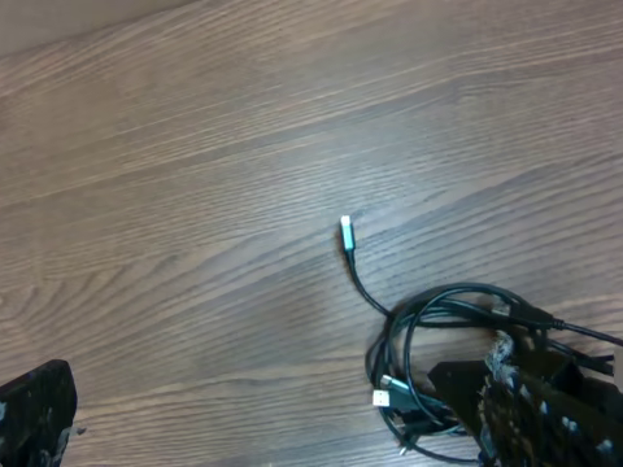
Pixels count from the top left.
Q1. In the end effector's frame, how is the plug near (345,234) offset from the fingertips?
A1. Right: 2.3 in; down: 3.8 in; forward: 10.9 in

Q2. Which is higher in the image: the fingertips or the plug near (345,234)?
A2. The plug near (345,234)

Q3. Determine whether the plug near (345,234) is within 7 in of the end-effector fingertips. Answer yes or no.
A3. No

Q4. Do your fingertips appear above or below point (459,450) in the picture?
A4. Above

